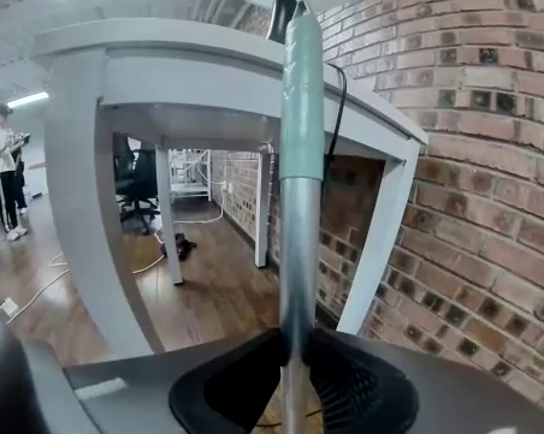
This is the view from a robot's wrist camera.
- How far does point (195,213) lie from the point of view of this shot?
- I'd estimate 2233 millimeters.
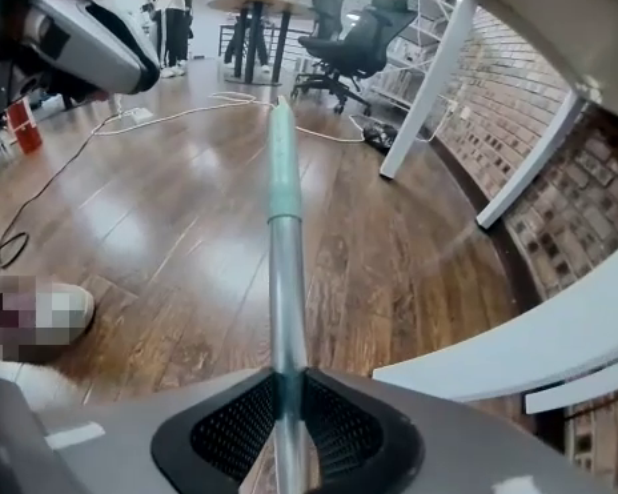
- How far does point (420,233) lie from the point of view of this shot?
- I'd estimate 574 millimeters.
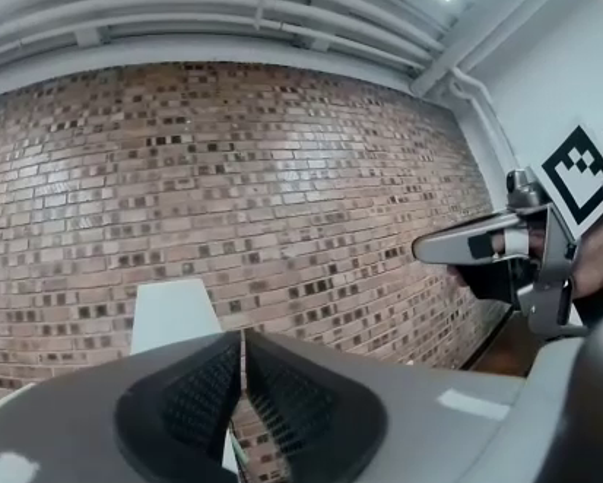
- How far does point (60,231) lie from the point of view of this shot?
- I'd estimate 542 millimeters.
